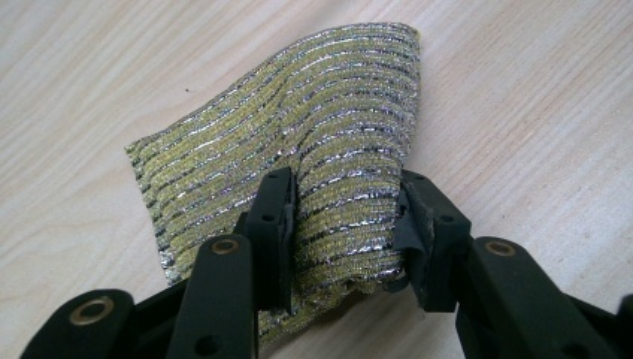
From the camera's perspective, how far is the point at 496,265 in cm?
6.5

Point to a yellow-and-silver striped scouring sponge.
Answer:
(299, 150)

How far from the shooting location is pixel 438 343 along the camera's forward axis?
105 mm

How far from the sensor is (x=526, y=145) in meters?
0.115

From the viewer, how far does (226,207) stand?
0.099m

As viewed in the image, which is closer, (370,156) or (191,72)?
(370,156)

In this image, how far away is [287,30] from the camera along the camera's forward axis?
142mm

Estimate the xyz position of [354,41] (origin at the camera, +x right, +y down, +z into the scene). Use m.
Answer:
(0.013, -0.046, 0.107)

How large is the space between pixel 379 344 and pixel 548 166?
0.085 m

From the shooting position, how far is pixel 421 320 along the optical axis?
10.8cm

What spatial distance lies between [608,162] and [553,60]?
4.1cm

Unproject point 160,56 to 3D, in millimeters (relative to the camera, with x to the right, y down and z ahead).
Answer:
(-73, -58, 151)

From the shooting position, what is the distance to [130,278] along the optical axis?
0.128 m

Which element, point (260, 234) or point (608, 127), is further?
point (608, 127)

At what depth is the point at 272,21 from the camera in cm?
14.4

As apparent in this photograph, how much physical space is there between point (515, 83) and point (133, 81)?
6.43 inches

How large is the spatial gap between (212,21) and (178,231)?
102 millimetres

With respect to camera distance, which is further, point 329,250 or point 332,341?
point 332,341
